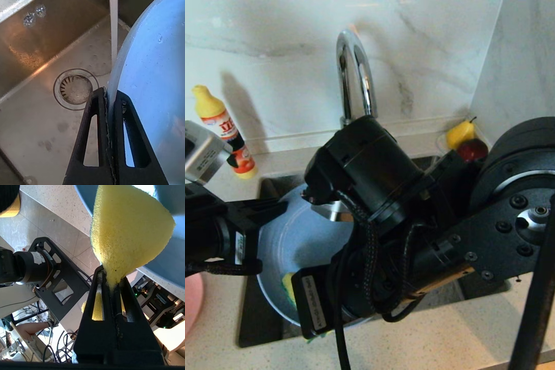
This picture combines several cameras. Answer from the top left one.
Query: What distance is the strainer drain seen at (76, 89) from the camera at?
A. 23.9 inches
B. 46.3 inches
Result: A. 23.9 inches
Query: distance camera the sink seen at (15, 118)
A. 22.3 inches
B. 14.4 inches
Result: A. 22.3 inches
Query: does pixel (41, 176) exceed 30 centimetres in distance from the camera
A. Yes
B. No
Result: A. Yes
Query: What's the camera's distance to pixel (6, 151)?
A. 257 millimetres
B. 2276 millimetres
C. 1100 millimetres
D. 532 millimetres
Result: D. 532 millimetres
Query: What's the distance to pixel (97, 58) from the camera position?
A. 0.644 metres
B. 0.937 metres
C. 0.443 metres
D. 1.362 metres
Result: A. 0.644 metres
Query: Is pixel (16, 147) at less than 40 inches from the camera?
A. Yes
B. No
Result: A. Yes
